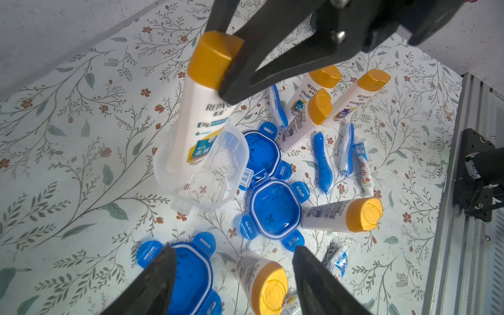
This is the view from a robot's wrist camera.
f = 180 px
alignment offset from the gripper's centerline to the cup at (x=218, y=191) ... left: 0.034 m, down: 0.082 m
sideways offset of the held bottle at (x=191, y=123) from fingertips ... left: 0.032 m
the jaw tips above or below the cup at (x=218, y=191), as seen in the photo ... below
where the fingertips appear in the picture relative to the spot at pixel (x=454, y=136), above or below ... below
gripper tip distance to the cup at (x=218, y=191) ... 0.183 m
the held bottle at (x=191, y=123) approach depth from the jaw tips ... 0.050 m
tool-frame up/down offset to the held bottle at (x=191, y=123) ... up: 0.054 m
